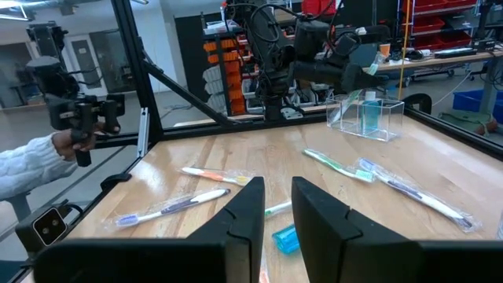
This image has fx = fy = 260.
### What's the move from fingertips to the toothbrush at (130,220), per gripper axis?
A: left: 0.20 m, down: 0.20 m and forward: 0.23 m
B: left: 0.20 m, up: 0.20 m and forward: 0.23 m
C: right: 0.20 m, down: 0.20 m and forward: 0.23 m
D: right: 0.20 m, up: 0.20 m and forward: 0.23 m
A: left: 0.20 m, down: 0.20 m and forward: 0.23 m

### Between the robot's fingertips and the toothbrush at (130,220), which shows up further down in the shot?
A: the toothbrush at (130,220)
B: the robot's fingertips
A: the toothbrush at (130,220)

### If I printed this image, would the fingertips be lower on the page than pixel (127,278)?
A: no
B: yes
A: no

